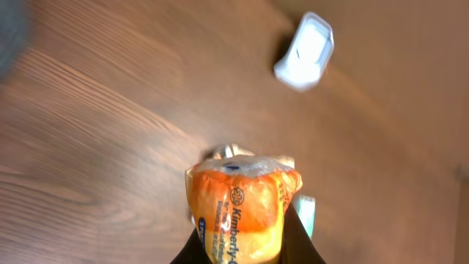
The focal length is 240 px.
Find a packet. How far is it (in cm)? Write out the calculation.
Location: (242, 187)
Opposite edges: (190, 209), (286, 209)
Apparent size = 286 - 190 = 96 px
Actual size: about 2.8 cm
Distance from the camera = focal length * actual size / apparent size = 240 * 2.8 / 96 = 7.0 cm
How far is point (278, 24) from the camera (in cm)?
57.0
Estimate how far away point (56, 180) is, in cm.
33.9
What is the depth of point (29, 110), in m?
0.334
